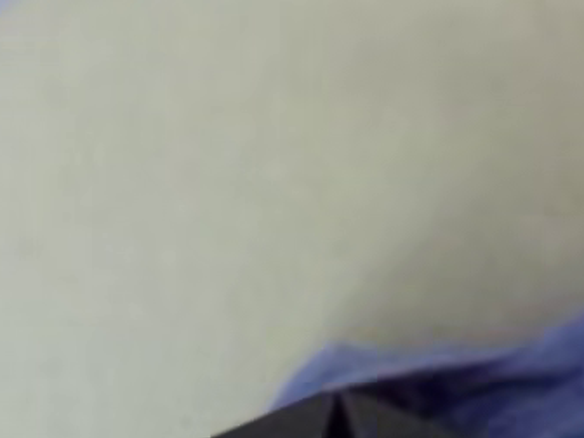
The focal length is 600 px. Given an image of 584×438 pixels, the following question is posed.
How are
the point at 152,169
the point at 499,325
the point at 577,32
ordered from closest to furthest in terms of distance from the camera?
the point at 499,325, the point at 577,32, the point at 152,169

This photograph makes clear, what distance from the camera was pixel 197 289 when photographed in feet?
0.72

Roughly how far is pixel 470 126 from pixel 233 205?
92 mm

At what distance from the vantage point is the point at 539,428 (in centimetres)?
16.2

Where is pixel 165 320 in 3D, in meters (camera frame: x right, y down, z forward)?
(-0.048, 0.038, 0.221)

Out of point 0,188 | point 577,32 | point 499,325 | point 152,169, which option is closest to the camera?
point 499,325

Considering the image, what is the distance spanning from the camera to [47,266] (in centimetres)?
24.6

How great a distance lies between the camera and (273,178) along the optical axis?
0.737ft

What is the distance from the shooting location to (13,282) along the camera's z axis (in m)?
0.25

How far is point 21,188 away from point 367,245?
6.53 inches

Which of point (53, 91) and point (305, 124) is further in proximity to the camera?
point (53, 91)

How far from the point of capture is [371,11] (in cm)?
23.5

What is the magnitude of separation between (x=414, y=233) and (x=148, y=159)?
114 millimetres

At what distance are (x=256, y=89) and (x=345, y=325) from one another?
0.10 m

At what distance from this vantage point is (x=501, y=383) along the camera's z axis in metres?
0.17

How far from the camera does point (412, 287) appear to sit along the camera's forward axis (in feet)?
0.65

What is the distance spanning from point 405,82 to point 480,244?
6.9cm

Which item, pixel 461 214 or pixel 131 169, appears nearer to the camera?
pixel 461 214

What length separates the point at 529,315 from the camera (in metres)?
0.18

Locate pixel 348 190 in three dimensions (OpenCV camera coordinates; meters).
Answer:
(0.020, -0.010, 0.214)

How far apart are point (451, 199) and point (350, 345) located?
6.1 cm

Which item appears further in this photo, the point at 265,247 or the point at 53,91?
the point at 53,91

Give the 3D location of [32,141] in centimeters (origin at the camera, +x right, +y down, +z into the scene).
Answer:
(-12.6, -3.8, 27.0)
